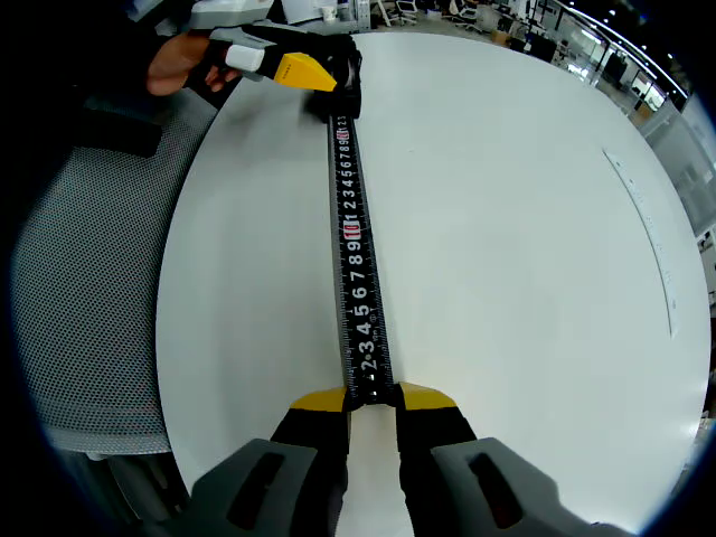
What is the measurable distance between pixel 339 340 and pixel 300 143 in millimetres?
178

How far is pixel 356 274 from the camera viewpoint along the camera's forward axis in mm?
130

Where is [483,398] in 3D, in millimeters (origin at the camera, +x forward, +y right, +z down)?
(119, 72, 77)

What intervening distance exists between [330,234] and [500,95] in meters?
0.311

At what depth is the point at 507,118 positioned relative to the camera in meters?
0.199

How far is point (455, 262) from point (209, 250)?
7.38 inches

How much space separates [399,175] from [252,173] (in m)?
0.132

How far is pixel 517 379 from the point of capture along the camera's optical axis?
12.0 centimetres

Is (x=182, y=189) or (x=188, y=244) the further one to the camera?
(x=182, y=189)

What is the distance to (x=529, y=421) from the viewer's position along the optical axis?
0.358 ft

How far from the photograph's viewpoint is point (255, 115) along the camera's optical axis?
0.223 m

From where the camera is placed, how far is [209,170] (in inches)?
7.73

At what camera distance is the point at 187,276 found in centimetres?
15.7

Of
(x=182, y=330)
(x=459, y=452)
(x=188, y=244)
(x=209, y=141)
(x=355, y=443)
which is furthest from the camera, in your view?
(x=209, y=141)

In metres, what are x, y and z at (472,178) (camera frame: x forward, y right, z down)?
(0.169, 0.086, -0.078)

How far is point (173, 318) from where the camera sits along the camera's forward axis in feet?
0.482

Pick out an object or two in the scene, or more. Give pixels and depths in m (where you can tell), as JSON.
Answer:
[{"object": "case", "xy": [344, 82], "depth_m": 0.159}, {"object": "mesh chair seat", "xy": [91, 314]}]
